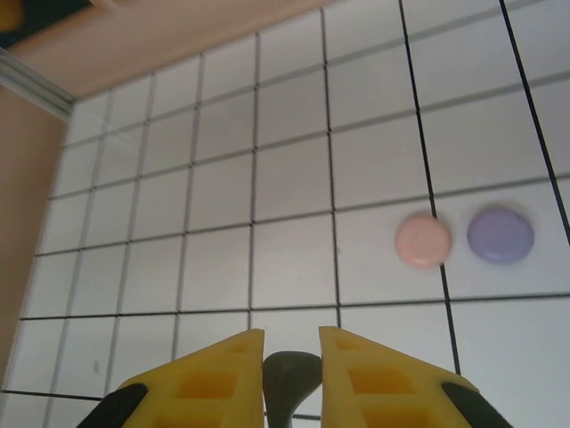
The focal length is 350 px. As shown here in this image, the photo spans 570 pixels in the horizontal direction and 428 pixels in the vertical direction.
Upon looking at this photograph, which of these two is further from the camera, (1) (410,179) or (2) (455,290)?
(1) (410,179)

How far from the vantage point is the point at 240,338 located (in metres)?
0.083

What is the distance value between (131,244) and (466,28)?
49.5cm

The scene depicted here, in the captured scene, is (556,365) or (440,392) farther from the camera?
(556,365)

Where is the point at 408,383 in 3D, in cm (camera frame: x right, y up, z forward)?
(2.3, -3.1, 6.6)

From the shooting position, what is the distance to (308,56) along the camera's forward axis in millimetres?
466

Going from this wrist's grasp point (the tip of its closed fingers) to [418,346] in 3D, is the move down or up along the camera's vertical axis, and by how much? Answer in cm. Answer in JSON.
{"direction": "down", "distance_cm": 7.9}

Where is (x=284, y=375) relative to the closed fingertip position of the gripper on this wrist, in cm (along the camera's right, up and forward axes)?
(-0.2, -0.6, -0.2)

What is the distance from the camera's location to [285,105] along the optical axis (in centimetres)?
45.6

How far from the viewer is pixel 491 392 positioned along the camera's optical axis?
0.907 feet

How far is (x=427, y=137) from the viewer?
14.32 inches

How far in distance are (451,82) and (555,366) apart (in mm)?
279

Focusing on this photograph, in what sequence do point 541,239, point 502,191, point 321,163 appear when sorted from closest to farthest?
point 541,239 < point 502,191 < point 321,163

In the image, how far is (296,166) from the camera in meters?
0.419

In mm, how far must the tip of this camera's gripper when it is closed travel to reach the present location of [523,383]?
271

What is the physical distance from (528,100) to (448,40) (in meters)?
0.113

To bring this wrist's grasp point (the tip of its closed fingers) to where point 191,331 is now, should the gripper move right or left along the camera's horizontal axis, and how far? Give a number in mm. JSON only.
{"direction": "left", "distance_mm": 111}

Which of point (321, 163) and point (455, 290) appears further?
point (321, 163)

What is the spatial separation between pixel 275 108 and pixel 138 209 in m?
0.244

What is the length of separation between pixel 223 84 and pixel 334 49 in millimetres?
170

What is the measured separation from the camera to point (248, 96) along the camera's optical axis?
488 mm

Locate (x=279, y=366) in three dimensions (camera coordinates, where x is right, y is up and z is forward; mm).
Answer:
(-1, -39, 92)

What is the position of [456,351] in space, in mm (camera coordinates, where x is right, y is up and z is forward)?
(145, -113, 294)

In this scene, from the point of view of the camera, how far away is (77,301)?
19.74 inches

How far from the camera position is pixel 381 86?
1.330 ft

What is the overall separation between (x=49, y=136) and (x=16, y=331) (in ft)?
1.202

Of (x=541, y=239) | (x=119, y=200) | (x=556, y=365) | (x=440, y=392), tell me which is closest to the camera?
(x=440, y=392)
